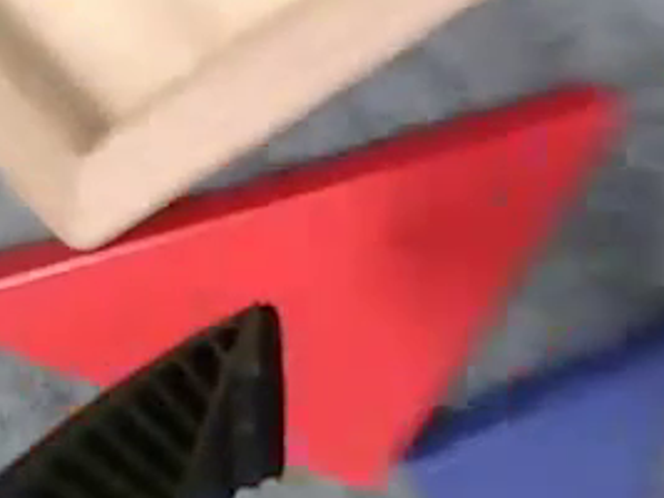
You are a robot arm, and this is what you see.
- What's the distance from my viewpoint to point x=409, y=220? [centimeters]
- Around 14.7 cm.
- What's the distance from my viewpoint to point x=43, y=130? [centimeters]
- Around 14.2 cm.
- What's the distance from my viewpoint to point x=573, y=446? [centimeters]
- Around 16.4 cm.
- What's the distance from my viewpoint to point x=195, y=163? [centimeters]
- Around 14.4 cm.
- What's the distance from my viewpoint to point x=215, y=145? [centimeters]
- Around 14.2 cm.
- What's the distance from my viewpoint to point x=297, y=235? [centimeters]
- Around 14.9 cm.
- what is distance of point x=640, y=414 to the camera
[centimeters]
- Around 16.1 cm.
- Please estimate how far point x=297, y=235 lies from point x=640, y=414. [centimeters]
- Around 5.6 cm.
